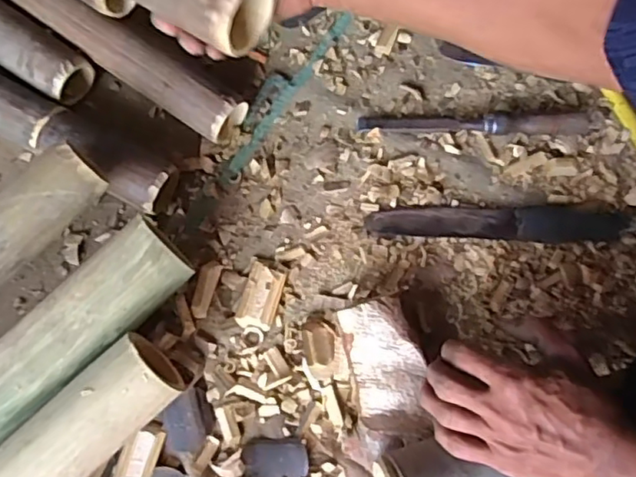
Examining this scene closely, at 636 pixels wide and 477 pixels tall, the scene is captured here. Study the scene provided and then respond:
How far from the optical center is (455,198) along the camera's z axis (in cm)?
65.0

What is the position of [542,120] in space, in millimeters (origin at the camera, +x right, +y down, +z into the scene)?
(237, -124, 650)

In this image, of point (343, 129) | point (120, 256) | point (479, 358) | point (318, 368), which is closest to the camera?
point (479, 358)

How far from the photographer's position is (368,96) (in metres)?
0.67

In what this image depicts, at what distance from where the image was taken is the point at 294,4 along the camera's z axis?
1.492ft

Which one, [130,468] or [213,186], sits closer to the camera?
[130,468]

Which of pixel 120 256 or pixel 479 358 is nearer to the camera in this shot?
pixel 479 358

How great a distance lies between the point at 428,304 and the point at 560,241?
15.1cm

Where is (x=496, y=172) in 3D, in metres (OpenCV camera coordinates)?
(0.191, -0.071, 0.658)

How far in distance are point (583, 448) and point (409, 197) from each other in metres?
0.29

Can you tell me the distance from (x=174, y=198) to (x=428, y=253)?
27.3 centimetres

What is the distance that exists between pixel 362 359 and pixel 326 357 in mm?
49

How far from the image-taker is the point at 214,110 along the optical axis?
0.62 metres

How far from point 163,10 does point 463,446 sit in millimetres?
398

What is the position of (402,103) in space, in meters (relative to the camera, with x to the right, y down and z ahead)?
(0.092, -0.148, 0.671)

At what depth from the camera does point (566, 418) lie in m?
0.45

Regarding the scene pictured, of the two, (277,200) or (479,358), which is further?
(277,200)

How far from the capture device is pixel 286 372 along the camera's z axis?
0.60 meters

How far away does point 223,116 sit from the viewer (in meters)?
0.62

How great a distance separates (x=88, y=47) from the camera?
0.64m

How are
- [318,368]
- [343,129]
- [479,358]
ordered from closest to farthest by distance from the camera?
[479,358] → [318,368] → [343,129]

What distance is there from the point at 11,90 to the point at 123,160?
0.459 feet

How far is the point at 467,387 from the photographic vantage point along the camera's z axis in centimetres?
47.7
